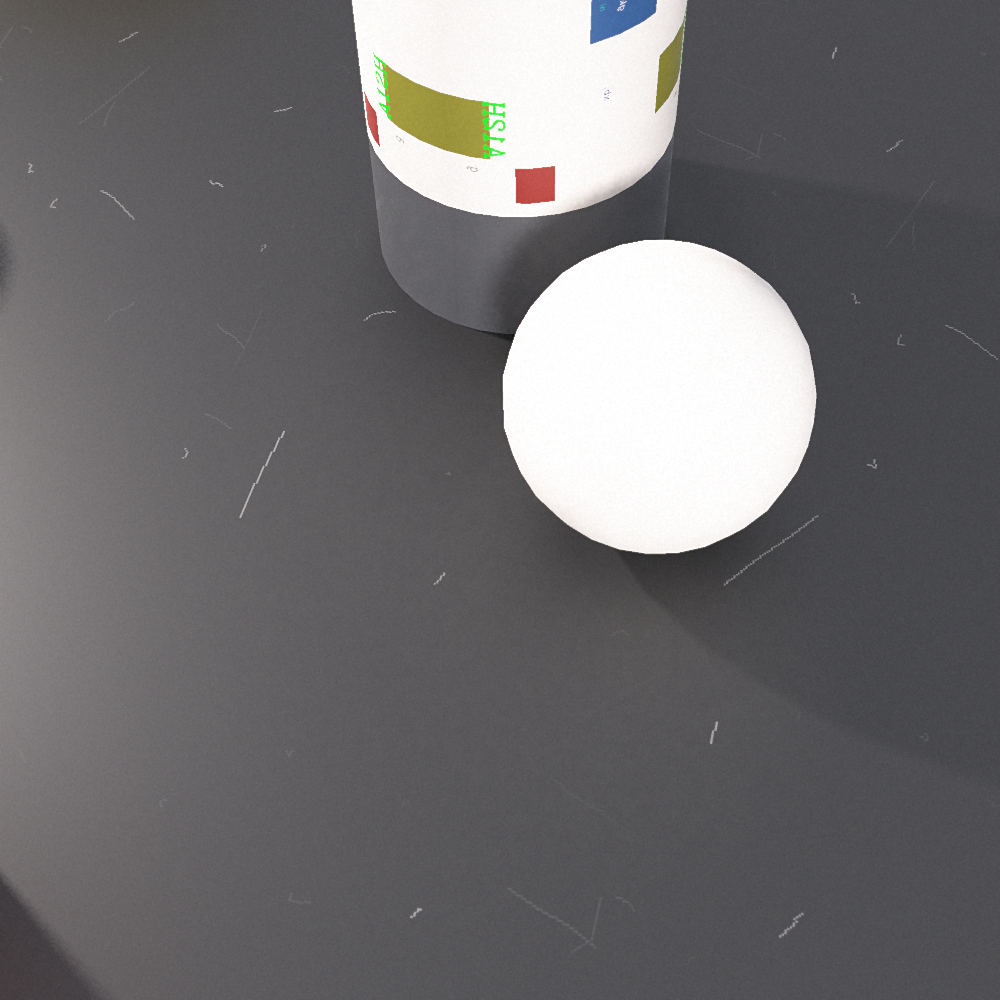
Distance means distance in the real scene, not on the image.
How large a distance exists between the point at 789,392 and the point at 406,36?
11.0 centimetres

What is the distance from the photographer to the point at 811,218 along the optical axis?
401 mm

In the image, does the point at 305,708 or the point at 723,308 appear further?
the point at 305,708

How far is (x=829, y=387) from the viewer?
36.7 cm

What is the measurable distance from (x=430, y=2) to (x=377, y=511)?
0.113 m

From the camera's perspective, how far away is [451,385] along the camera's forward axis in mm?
369

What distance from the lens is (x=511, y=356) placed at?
0.314 metres

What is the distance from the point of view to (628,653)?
1.062 feet

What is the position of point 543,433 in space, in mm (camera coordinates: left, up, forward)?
(-9, 13, 302)

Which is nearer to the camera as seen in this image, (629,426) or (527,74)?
(629,426)

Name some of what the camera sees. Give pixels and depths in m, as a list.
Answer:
- ball [659,396]: 0.289 m

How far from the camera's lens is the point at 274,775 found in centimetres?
30.8

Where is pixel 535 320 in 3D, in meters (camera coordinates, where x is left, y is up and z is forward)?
(-0.007, 0.037, 0.309)

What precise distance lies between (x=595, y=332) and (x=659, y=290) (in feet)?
0.050

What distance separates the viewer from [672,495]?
11.68 inches

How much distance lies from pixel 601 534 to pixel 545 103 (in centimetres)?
9.3

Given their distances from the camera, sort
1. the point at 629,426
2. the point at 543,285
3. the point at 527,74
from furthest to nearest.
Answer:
the point at 543,285
the point at 527,74
the point at 629,426

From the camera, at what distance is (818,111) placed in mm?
427
